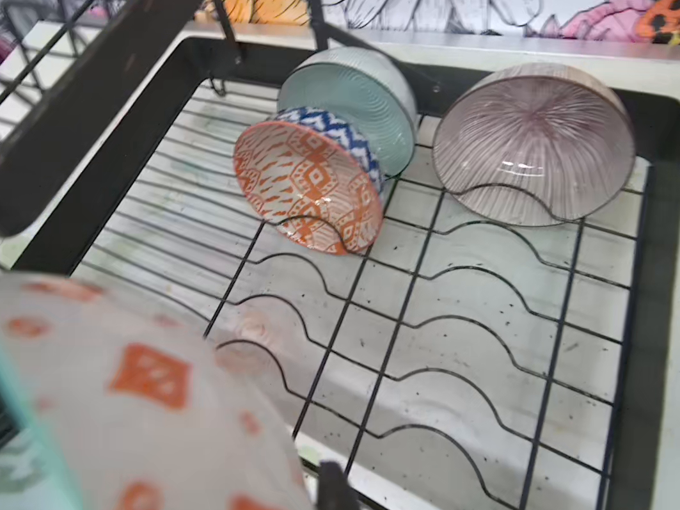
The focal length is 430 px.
Between the surface at (635,421) and the surface at (395,262), the one that comes first in depth is the surface at (635,421).
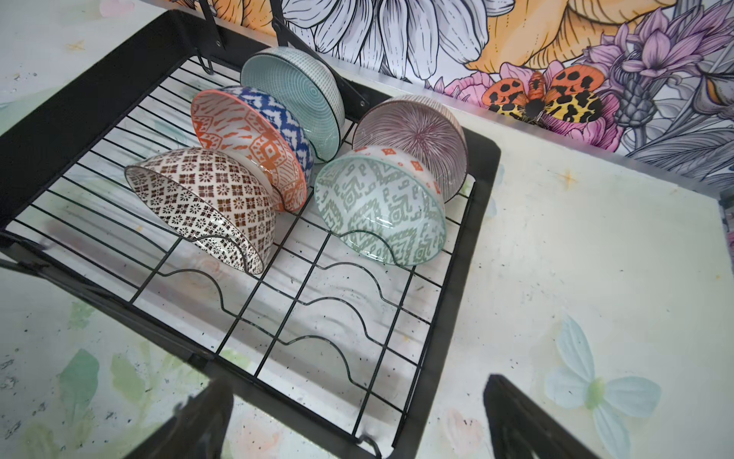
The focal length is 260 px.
Between the surface at (114,215) and the surface at (495,79), the one that comes first in depth is the surface at (114,215).
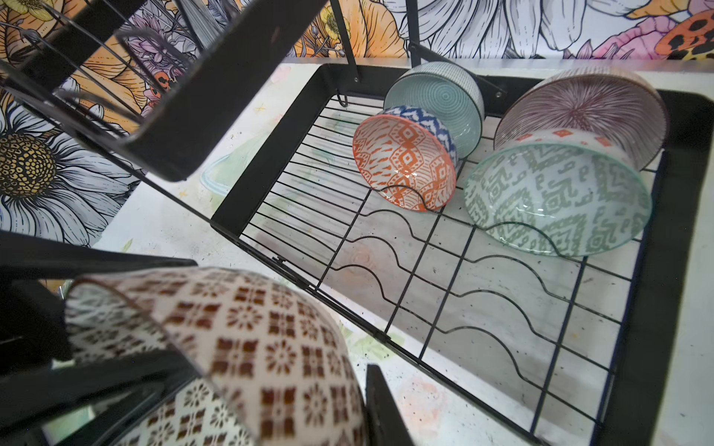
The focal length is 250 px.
Between the surface at (299,432) and the surface at (526,242), the one that comes first in depth is the surface at (299,432).
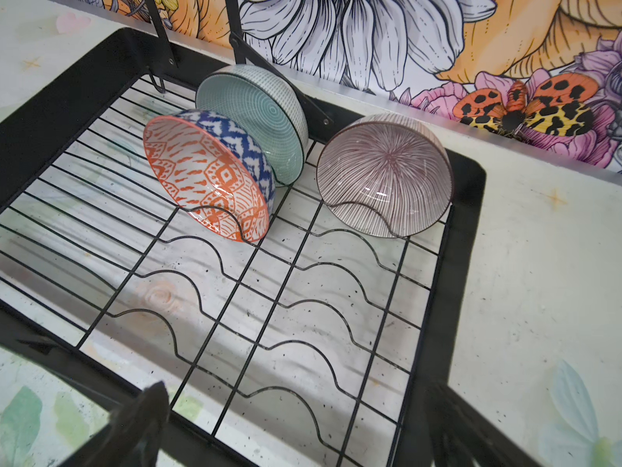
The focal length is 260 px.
Between the surface at (580,334) and the surface at (467,92), the one that comes first in depth is the surface at (580,334).
